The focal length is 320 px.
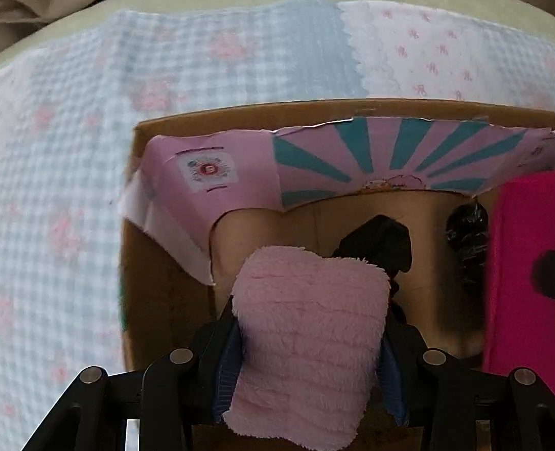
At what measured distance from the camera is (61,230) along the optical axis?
233 mm

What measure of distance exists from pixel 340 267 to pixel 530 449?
0.264ft

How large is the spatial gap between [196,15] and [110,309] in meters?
0.347

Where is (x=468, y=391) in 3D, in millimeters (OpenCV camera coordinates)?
(45, 41, 58)

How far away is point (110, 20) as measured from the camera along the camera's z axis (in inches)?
13.38

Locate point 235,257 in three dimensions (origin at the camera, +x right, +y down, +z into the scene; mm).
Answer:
(-28, 21, 204)

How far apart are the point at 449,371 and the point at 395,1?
1.498 feet

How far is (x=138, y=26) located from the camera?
0.323m

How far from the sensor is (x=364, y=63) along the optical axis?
0.282m

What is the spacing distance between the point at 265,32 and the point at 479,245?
299mm

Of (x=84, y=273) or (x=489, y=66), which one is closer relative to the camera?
(x=84, y=273)

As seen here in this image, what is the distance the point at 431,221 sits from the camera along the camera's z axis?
0.210m

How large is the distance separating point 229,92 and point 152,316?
0.702ft

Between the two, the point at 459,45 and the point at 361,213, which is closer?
the point at 361,213

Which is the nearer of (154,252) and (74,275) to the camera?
(154,252)

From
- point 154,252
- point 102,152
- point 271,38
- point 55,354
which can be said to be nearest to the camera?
point 154,252

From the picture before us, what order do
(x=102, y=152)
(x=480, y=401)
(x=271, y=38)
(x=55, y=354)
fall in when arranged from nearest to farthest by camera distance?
(x=480, y=401), (x=55, y=354), (x=102, y=152), (x=271, y=38)

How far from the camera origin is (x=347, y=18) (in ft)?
1.024

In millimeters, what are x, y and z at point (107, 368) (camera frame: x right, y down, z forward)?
(-132, 107, 196)

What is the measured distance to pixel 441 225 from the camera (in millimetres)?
210

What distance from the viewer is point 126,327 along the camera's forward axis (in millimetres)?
118

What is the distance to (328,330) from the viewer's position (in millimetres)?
91

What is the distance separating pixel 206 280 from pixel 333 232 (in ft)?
0.294
